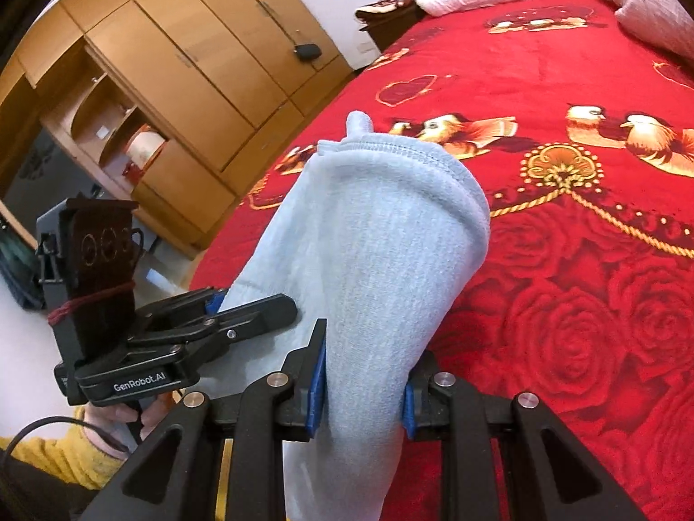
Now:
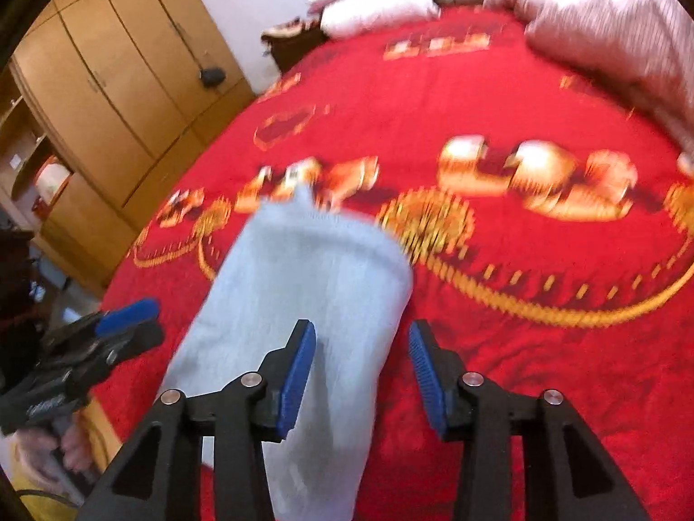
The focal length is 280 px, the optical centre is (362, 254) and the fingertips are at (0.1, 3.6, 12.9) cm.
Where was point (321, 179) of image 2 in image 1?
[463, 130]
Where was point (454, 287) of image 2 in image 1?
[596, 215]
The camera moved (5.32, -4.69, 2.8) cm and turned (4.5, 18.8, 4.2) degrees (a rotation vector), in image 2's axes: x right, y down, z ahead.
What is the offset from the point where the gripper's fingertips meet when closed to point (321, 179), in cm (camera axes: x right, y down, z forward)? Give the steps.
Same point in image 1: (463, 130)
Lens distortion: too large to triangulate
Depth ≈ 30.7 cm
Right of the camera ≈ -4.7 cm
Down from the camera ≈ -8.6 cm
Offset = (right, down, depth) − fingertips = (-4.7, -8.6, 30.7) − (0.1, 3.6, 12.9) = (-4.8, -12.2, 17.8) cm
Is that point where the fingertips would close? no
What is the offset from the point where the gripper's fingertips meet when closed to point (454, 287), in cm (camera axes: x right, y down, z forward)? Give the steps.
Same point in image 1: (596, 215)
Lens distortion: too large to triangulate
Depth ≈ 17.9 cm
Right of the camera ≈ 6.1 cm
Down from the camera ≈ 2.2 cm
Offset = (right, down, depth) − fingertips = (6.1, 2.2, 17.9) − (0.1, 3.6, 12.9) = (6.0, -1.4, 5.0) cm
Is that point where the fingertips would close? no
